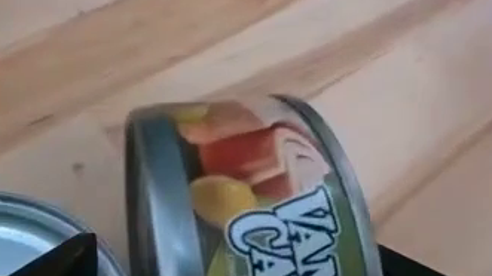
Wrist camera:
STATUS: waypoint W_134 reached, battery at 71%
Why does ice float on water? Ice floats because it is less dense than liquid water.
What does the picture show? A labelled food can on a light wooden surface, with a round metal object at the lower left and dark gripper tips at the bottom.
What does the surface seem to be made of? Light-coloured wood
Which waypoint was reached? W_134
If I wanted my jaws lined up with the point seen at (262, 261), how far would I slide sideways, in mm? Number only. Positive means right. 3
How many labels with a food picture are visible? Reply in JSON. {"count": 1}
How far does the point seen at (262, 261) lie from the point of view of this shot, in mm? Number only. 76
